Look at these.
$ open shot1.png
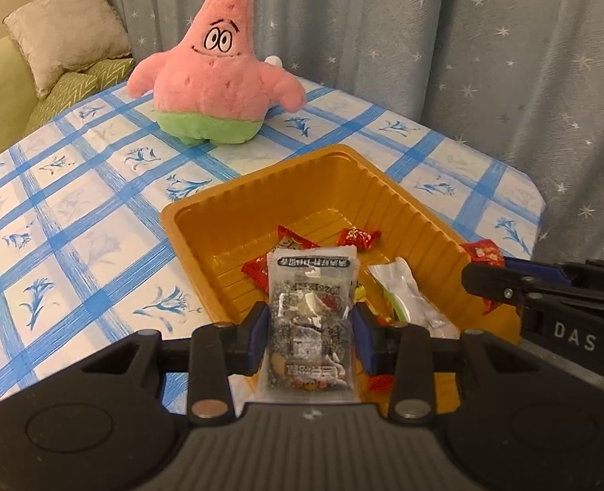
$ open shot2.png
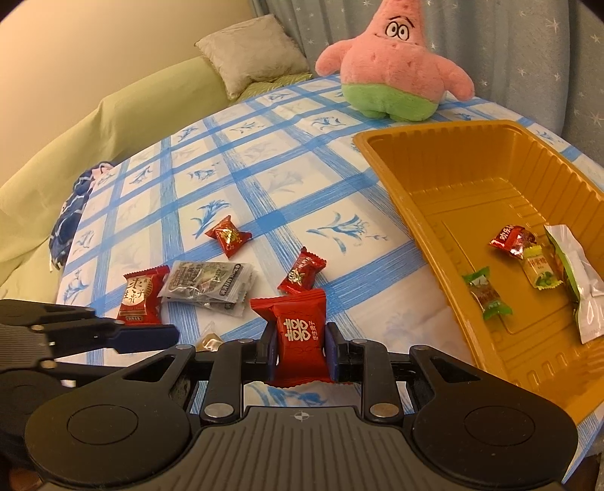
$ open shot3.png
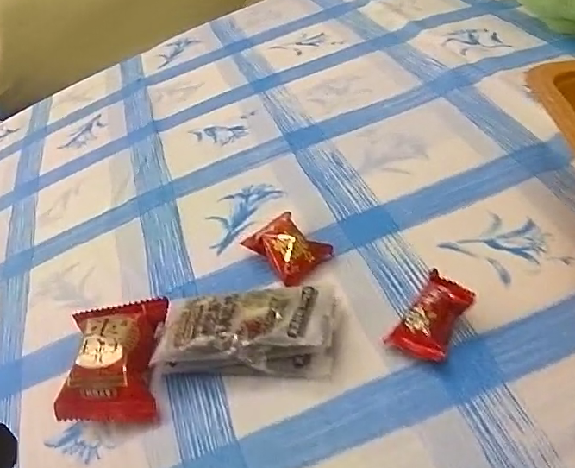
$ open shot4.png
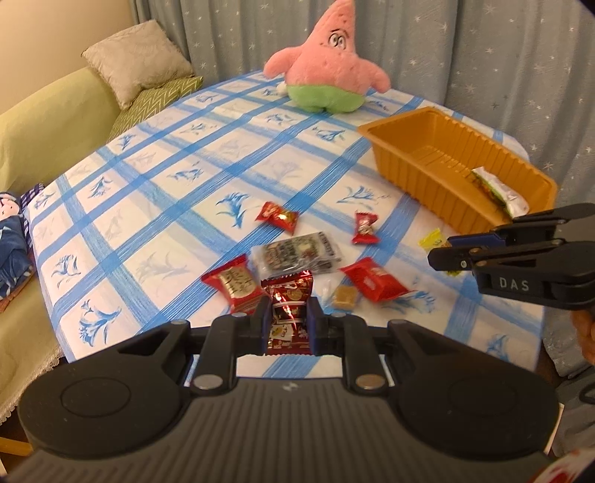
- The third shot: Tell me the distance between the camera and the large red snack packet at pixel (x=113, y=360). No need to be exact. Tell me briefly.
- Somewhere near 290 millimetres.
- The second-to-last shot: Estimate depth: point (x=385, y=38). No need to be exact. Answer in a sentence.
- It's 560 millimetres away.
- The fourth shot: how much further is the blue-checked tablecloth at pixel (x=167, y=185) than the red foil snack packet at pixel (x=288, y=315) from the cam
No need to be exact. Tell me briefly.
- Approximately 236 millimetres.
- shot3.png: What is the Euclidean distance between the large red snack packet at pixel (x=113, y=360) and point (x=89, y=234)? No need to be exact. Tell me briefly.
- Roughly 174 millimetres in a straight line.
